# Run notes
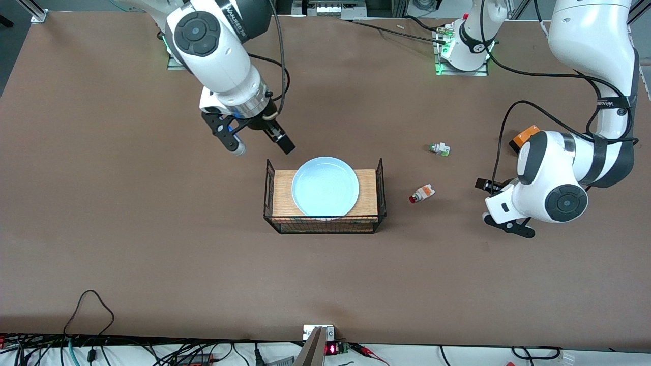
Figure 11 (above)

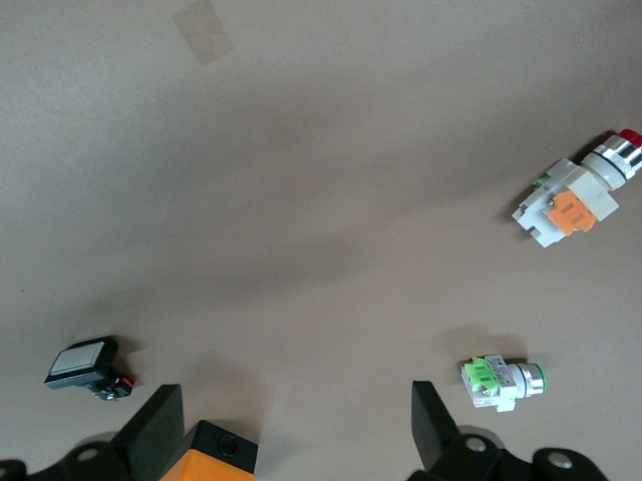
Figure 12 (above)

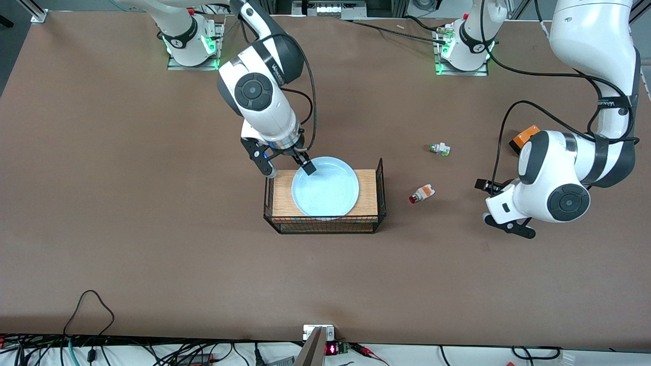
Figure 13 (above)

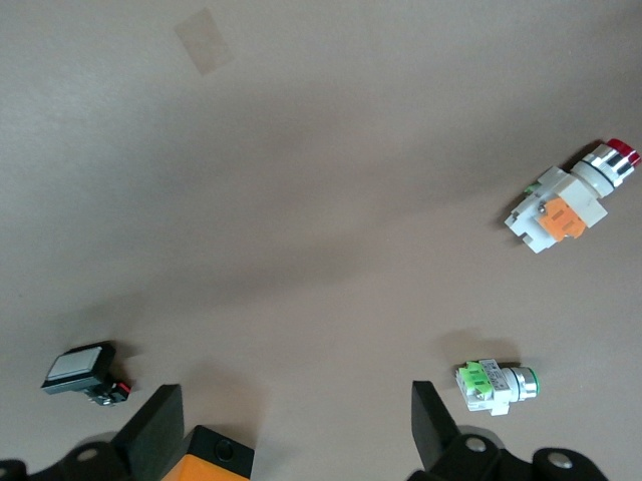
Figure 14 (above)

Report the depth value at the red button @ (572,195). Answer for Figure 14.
Approximately 24.4 cm.

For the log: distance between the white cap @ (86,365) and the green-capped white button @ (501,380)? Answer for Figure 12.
They're about 33.9 cm apart.

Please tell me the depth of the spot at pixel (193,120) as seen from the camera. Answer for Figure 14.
It's roughly 24.8 cm from the lens.

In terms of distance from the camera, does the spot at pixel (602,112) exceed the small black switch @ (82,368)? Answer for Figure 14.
no

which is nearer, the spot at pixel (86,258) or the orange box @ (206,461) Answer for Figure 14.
The spot at pixel (86,258), I think.

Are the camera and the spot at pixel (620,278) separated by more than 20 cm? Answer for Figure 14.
yes

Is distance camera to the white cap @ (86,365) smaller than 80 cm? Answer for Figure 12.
yes

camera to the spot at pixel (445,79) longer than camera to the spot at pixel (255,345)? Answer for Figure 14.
no

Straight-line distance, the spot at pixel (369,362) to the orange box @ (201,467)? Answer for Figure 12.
It's about 18.2 cm.

